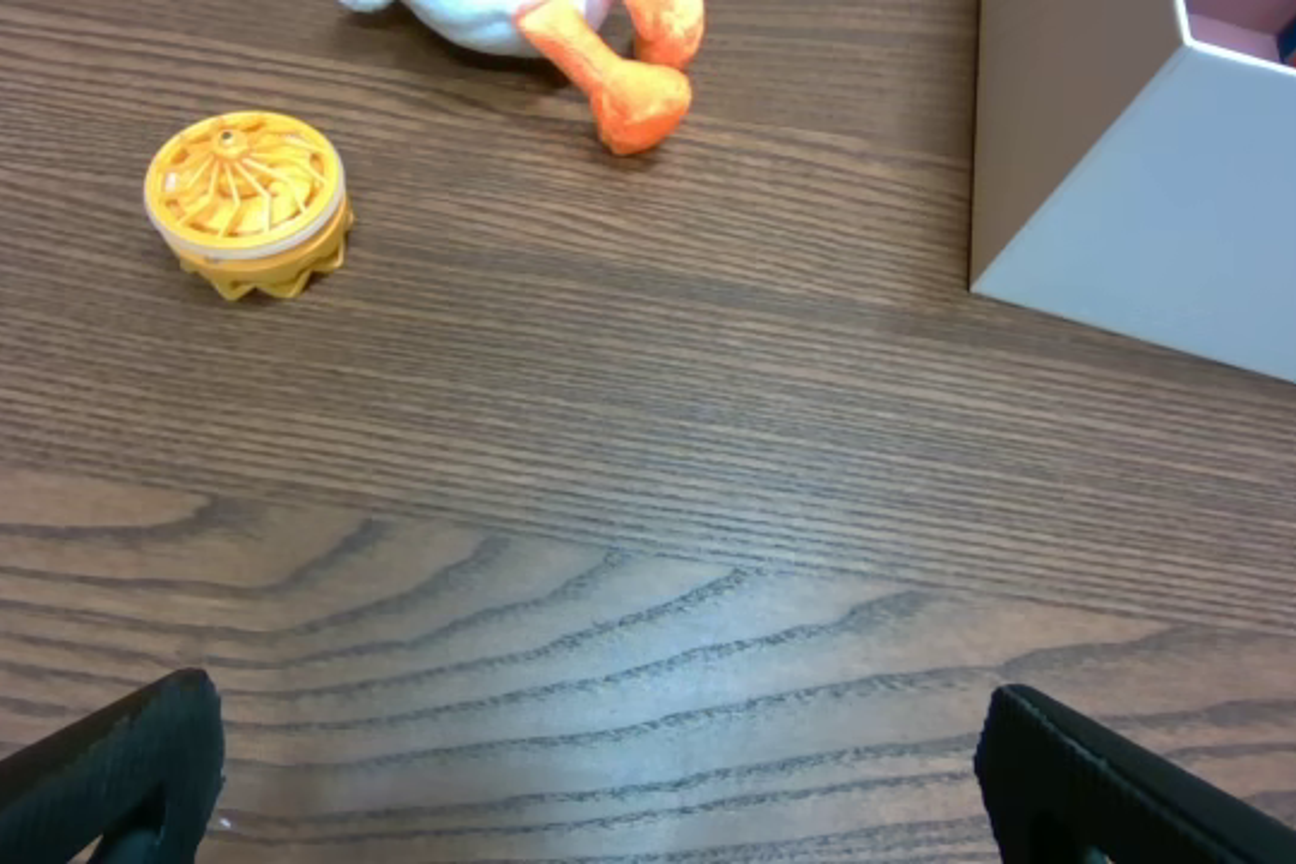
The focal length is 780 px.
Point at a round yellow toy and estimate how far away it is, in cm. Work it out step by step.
Position in the image: (248, 205)
Edges: (147, 209), (346, 201)
Span in pixels = √((346 − 147)² + (209 − 201)²) = 199 px
Physical span ≈ 5.0 cm
Depth = focal length × physical span ÷ span in pixels = 780 × 5.0 ÷ 199 = 19.6 cm
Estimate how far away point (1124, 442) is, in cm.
23.2
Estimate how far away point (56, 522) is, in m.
0.18
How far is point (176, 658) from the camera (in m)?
0.17
